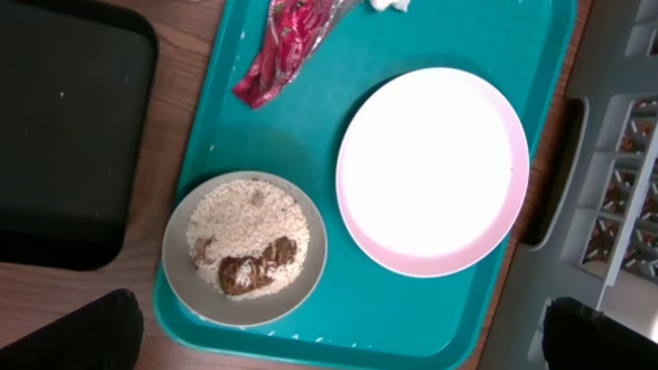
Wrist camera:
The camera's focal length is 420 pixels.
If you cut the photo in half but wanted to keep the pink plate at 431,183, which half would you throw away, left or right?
left
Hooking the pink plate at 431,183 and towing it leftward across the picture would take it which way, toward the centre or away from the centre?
toward the centre
